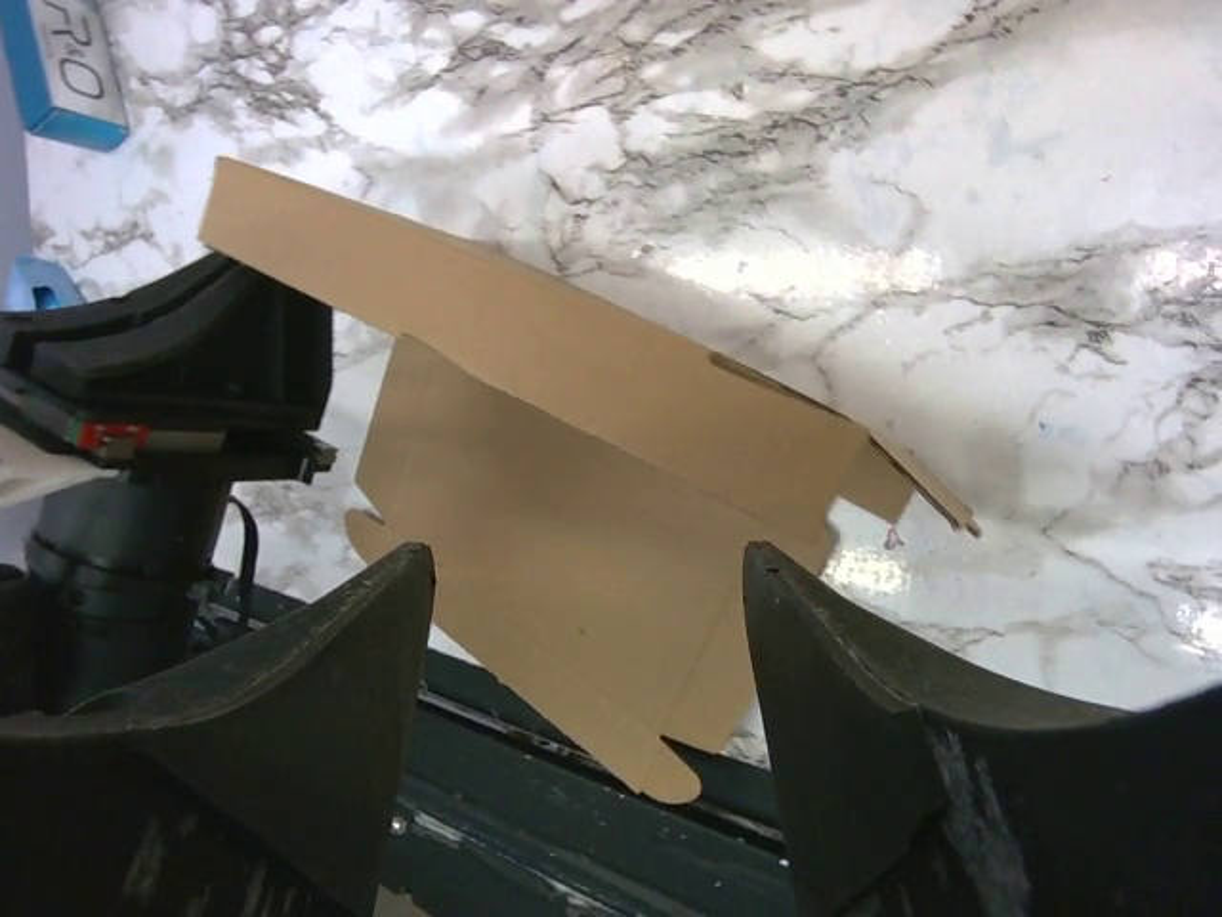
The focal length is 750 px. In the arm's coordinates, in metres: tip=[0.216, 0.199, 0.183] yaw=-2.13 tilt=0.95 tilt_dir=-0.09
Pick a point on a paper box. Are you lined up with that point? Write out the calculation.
Paper box: pixel (587, 467)
Where the gripper would land if lowered straight down: (830, 488)
Offset right in the picture ≈ -0.110 m
Offset up in the picture ≈ 0.007 m
Picture right, in the arm's axes = (cos(yaw), sin(yaw)) = (cos(-2.13), sin(-2.13)) = (-0.531, -0.848)
Picture up, in the arm's axes = (-sin(yaw), cos(yaw)) = (0.848, -0.531)
Move = offset right × picture right + offset up × picture up = -0.110 × (-0.531, -0.848) + 0.007 × (0.848, -0.531) = (0.064, 0.090) m
Target = tip + move = (0.216, 0.199) + (0.064, 0.090) = (0.280, 0.289) m
Distance to move = √(0.064² + 0.090²) = 0.110 m
Lined up (within 0.02 m)? 0.110 ≥ 0.02, so no
